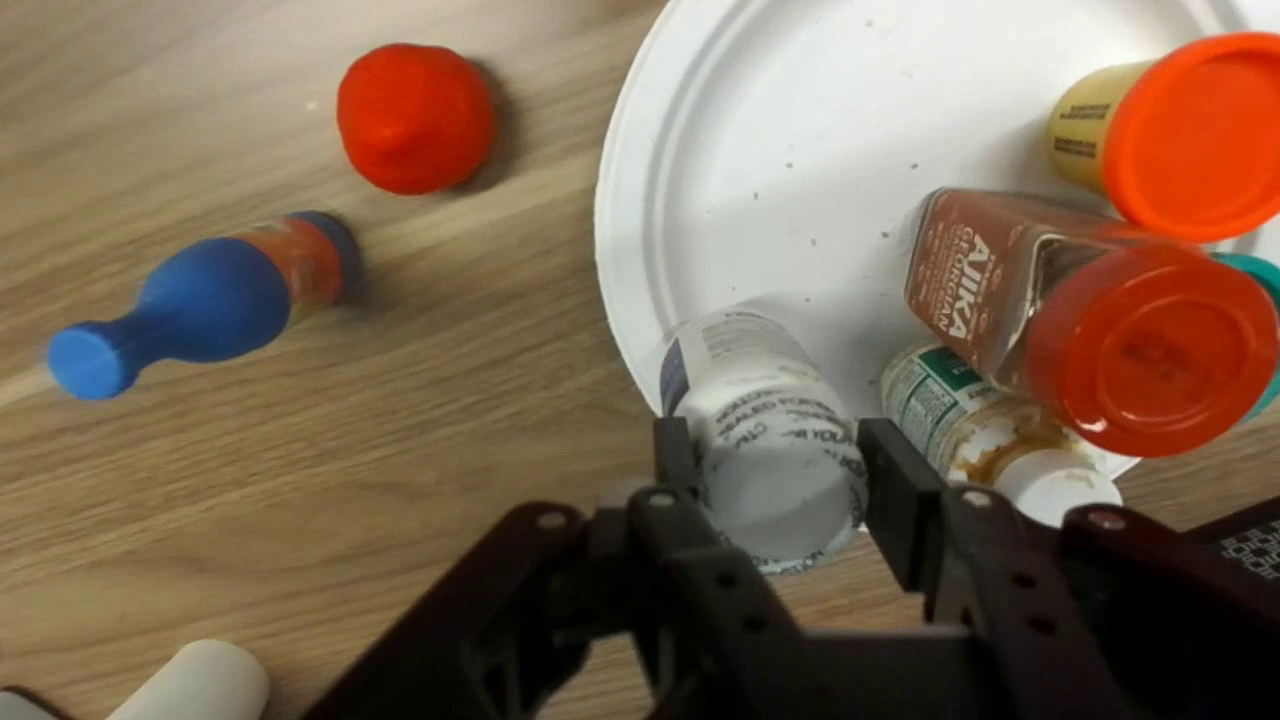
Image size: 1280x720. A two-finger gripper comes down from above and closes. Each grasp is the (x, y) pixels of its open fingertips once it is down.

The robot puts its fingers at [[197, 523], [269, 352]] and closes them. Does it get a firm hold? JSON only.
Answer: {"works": false, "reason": "slips"}

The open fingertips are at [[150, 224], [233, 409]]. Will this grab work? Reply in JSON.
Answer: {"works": true}

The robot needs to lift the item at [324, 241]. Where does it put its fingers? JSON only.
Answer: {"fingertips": [[109, 274], [251, 358]]}

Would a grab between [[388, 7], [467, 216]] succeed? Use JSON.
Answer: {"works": true}

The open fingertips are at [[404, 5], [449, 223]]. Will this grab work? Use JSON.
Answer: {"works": true}

